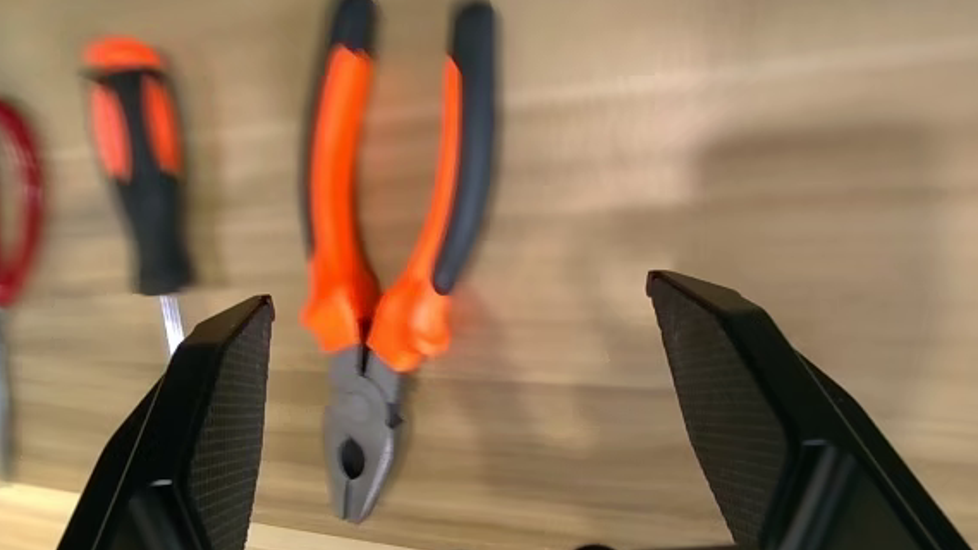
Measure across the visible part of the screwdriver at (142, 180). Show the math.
True size ≈ 9.3 cm
Opposite edges: (123, 36), (158, 297)
Size in the image = √((158 − 123)² + (297 − 36)²) = 263 px
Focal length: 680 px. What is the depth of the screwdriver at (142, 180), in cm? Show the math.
Distance = focal length × true size / size in the image = 680 × 9.3 / 263 = 24.0 cm
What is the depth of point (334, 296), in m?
0.207
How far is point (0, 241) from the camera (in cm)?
28.3
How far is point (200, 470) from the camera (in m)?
0.083
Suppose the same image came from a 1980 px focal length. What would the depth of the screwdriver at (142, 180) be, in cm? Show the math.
Distance = focal length × true size / size in the image = 1980 × 9.3 / 263 = 70.0 cm
